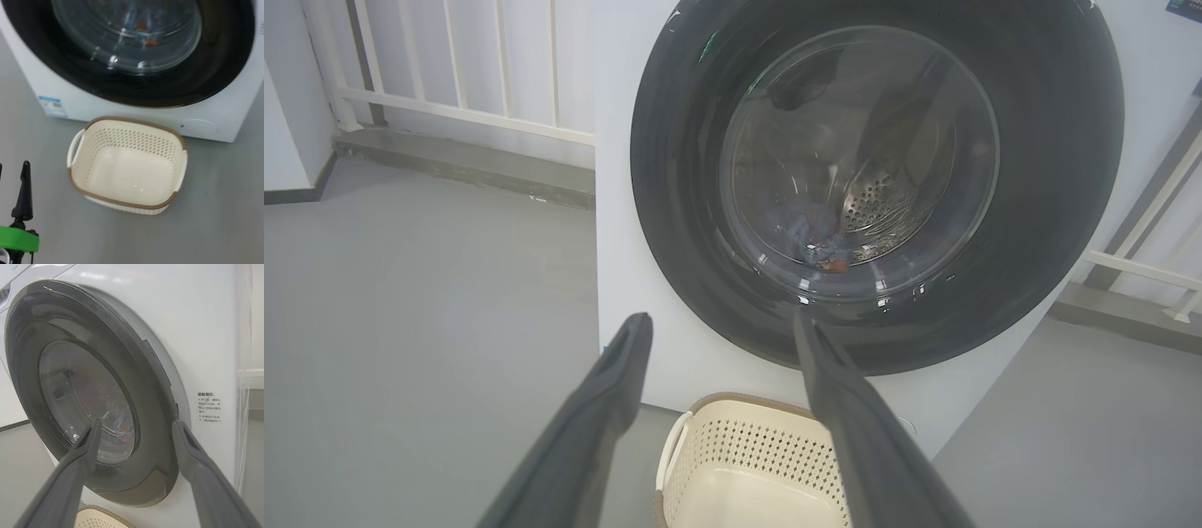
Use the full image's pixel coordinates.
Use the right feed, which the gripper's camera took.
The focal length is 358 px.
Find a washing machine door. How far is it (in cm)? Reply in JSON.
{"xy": [675, 183], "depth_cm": 40.7}
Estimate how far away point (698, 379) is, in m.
0.58
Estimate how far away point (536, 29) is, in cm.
105.3
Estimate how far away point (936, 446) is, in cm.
58.5
